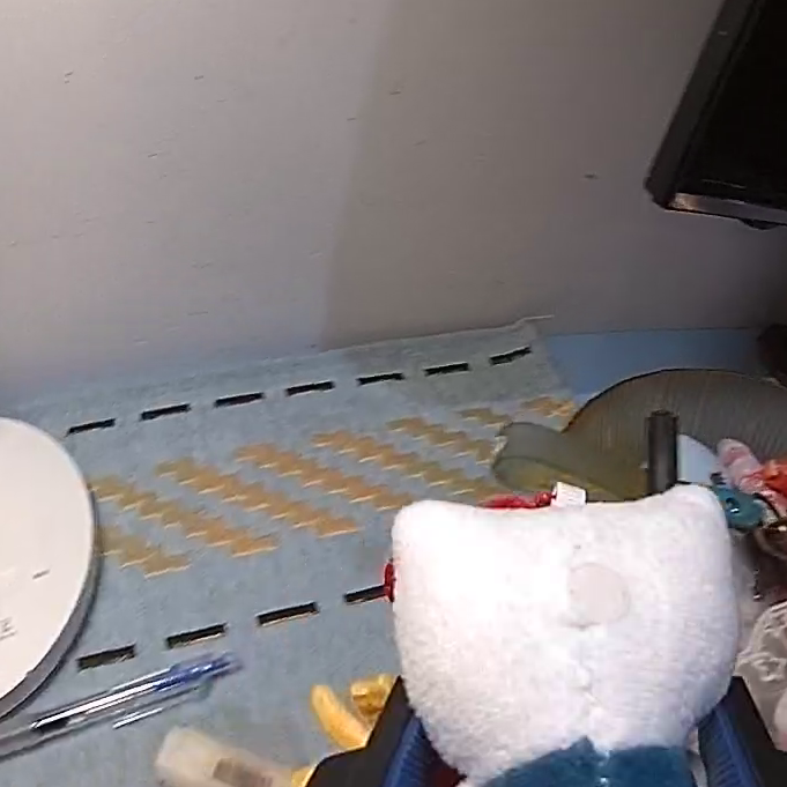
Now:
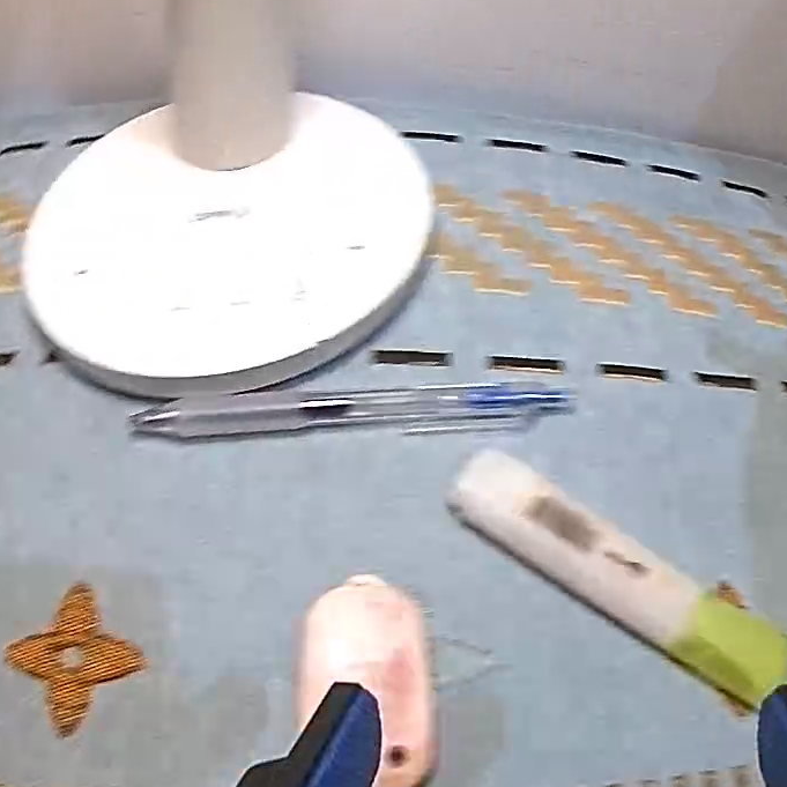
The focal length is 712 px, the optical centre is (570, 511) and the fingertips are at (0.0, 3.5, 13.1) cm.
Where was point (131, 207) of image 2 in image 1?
out of view
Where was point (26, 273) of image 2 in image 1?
out of view
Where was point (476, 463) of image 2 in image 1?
[168, 743]
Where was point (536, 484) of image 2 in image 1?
[216, 750]
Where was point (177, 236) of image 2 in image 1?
out of view
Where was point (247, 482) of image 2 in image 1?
out of view
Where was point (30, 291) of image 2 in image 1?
out of view
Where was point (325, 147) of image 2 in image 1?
[1, 479]
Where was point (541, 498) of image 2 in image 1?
[222, 761]
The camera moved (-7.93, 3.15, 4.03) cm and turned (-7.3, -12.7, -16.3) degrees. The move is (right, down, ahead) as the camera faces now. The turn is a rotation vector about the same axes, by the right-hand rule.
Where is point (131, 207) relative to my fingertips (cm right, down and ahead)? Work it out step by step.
Match in image 1: out of view, so can't triangulate
Estimated depth ≈ 20.8 cm
Right of the camera ≈ -16.1 cm
Down from the camera ≈ -11.2 cm
Offset = (right, down, depth) - fingertips = (-16.1, -11.2, 20.8) - (0.0, 3.5, 13.1) = (-16.1, -14.7, 7.7) cm
Would closing now pinch that exact spot? no
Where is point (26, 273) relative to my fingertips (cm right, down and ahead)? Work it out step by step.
Match in image 1: out of view, so can't triangulate
Estimated depth ≈ 18.6 cm
Right of the camera ≈ -19.2 cm
Down from the camera ≈ -8.4 cm
Offset = (right, down, depth) - fingertips = (-19.2, -8.4, 18.6) - (0.0, 3.5, 13.1) = (-19.2, -11.9, 5.5) cm
Would closing now pinch that exact spot? no
